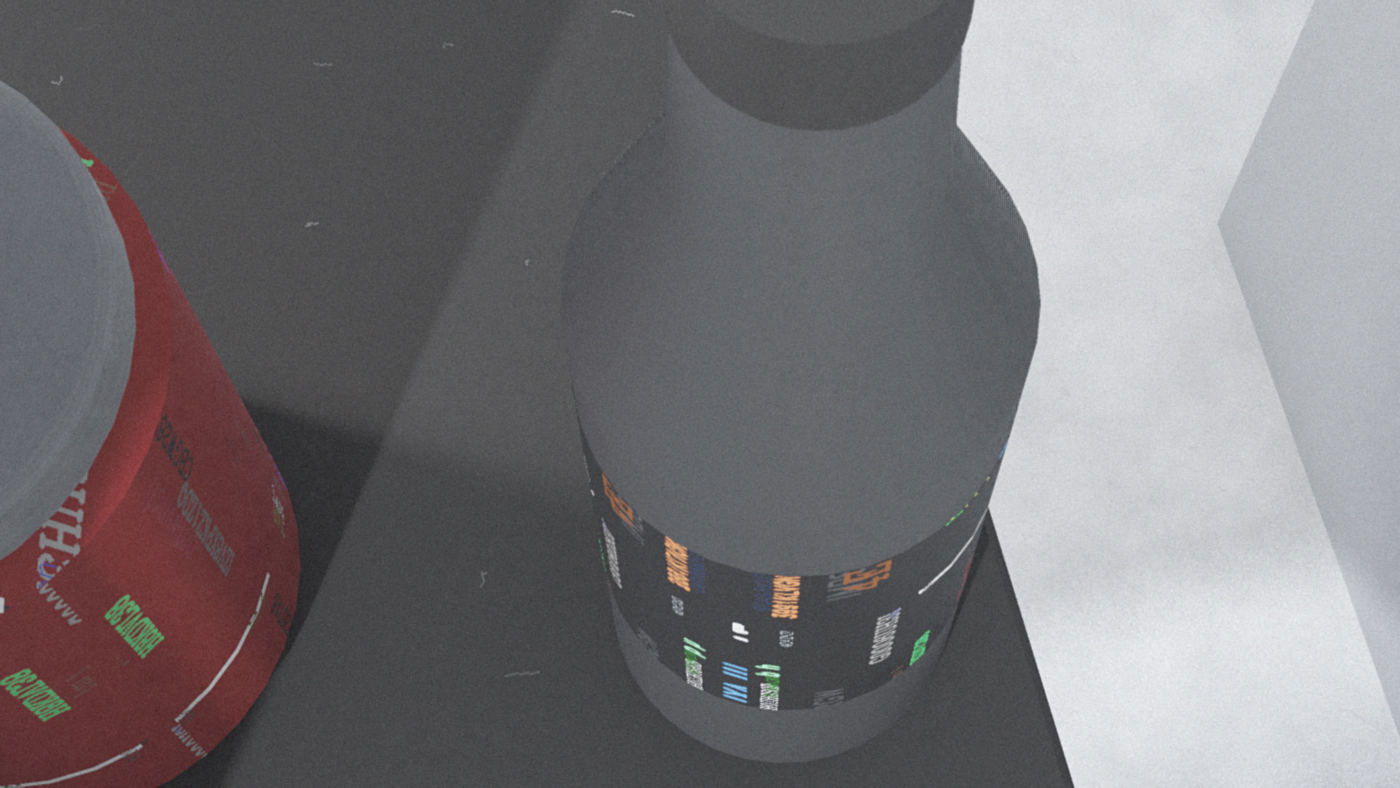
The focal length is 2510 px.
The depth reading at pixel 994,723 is 43.4 cm.
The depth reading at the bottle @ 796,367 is 28.0 cm.
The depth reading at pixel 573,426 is 45.4 cm.
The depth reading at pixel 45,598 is 33.2 cm.
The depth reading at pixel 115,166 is 47.3 cm.
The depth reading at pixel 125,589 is 35.1 cm.
